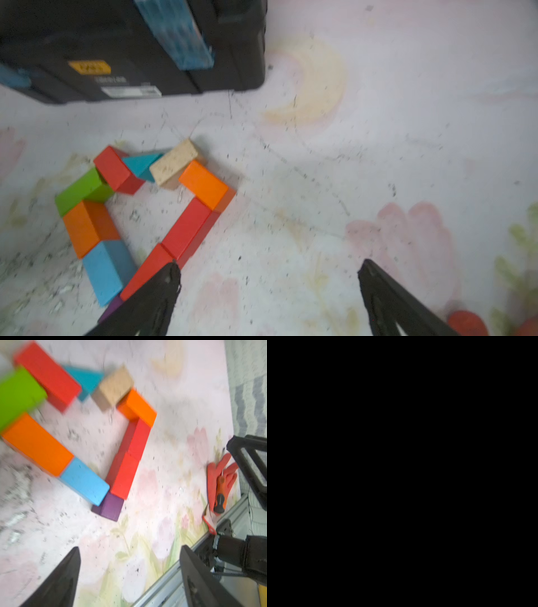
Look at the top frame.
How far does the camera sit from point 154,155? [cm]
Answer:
Roughly 24.1 centimeters.
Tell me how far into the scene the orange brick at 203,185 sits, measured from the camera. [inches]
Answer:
8.6 inches from the camera.
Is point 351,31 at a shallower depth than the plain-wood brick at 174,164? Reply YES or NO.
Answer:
NO
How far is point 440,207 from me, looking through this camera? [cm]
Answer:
Roughly 20.6 centimeters.
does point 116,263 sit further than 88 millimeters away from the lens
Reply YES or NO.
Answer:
YES
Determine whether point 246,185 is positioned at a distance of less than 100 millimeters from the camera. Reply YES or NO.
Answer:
NO
